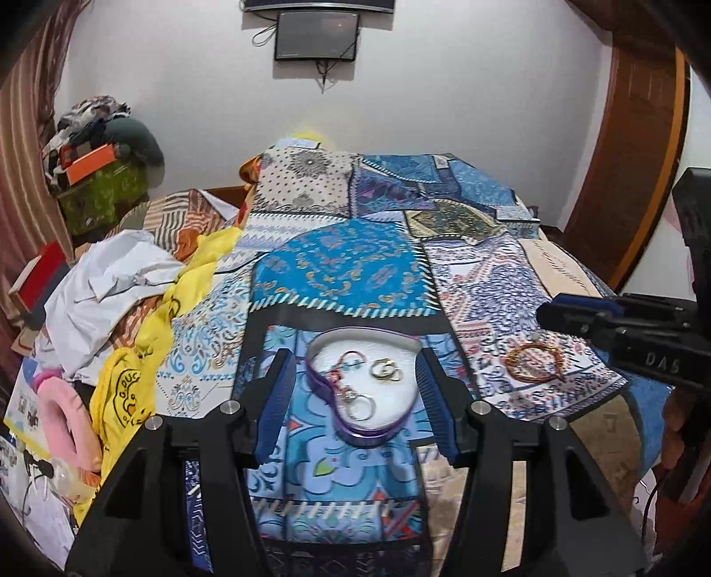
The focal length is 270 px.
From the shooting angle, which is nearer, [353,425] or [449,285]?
[353,425]

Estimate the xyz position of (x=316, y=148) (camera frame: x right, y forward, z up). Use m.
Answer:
(-0.109, 0.665, 0.372)

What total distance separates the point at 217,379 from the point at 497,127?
1.840 m

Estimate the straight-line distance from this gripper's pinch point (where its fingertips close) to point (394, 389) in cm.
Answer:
9.4

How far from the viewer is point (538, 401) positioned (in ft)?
0.569

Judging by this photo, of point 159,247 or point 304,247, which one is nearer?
point 304,247

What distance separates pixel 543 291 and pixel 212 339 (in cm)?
41.3

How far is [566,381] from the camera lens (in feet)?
0.612

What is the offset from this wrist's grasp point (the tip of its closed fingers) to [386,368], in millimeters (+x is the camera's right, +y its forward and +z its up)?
(26, 91, -34)

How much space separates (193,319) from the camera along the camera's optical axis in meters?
0.269

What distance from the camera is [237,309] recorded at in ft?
0.940

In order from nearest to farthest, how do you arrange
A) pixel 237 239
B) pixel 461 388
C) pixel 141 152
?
pixel 461 388 < pixel 237 239 < pixel 141 152

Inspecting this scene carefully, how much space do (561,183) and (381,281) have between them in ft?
7.228

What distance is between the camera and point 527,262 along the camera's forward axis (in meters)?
0.346

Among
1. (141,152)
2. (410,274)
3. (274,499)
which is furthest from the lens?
(141,152)

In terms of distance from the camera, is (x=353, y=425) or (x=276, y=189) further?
(x=276, y=189)

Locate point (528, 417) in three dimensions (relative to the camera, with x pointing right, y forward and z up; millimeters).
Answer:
(130, 160, -100)

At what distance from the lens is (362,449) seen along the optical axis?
7.18 inches

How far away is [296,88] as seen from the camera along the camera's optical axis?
3.634ft

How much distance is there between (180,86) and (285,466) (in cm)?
169.7

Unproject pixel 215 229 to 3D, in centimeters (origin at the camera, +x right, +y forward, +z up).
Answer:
(-48.3, 83.2, 19.3)

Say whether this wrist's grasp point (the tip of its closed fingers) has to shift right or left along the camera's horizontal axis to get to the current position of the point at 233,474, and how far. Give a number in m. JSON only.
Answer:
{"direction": "left", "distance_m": 0.029}

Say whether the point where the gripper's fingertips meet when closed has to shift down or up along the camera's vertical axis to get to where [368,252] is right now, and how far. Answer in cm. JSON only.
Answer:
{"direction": "up", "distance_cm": 8.2}

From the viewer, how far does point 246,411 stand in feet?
0.240

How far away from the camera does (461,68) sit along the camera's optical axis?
1.073m

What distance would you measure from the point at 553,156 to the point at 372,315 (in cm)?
208.3

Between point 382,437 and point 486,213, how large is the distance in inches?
25.49
